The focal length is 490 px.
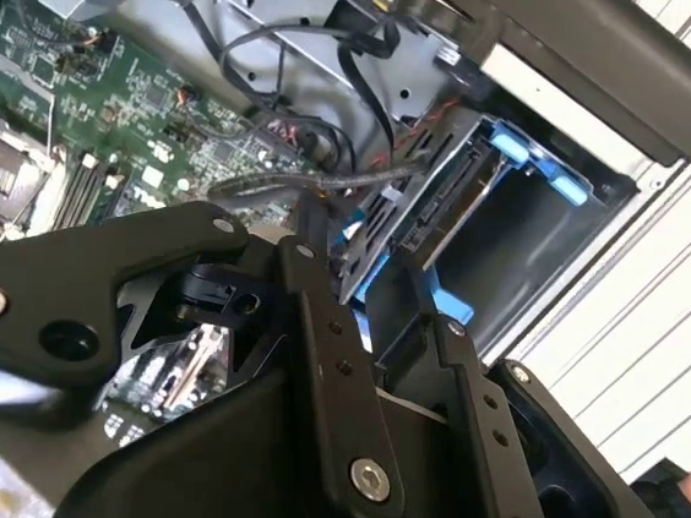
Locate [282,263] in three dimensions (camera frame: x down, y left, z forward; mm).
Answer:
(1, 15, 112)

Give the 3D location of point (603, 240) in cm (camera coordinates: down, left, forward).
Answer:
(-0.8, -10.7, 20.1)

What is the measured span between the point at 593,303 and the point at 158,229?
369 mm

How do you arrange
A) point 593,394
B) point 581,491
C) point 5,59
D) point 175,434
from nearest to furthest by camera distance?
1. point 175,434
2. point 581,491
3. point 5,59
4. point 593,394

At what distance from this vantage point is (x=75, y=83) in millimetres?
336

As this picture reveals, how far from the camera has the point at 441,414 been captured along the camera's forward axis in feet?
0.327

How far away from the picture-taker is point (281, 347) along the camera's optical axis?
9.7cm

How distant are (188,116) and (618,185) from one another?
271 mm

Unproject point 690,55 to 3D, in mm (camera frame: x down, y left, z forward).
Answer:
(-75, -127, 179)

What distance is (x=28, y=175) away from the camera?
1.177ft

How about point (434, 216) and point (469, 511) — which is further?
point (434, 216)

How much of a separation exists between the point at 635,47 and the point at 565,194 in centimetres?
5.8

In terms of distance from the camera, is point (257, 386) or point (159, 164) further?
point (159, 164)

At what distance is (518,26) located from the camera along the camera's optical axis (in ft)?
0.567

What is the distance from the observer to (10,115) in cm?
34.6

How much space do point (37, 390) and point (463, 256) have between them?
286 millimetres

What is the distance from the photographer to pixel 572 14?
0.562 ft

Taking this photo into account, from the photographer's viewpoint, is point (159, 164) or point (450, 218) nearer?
point (450, 218)

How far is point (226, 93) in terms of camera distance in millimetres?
339

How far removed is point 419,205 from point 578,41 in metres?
0.087

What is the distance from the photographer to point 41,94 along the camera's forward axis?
340 millimetres

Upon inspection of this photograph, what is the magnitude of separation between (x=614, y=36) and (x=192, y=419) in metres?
0.188

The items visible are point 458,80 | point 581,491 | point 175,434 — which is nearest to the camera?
point 175,434
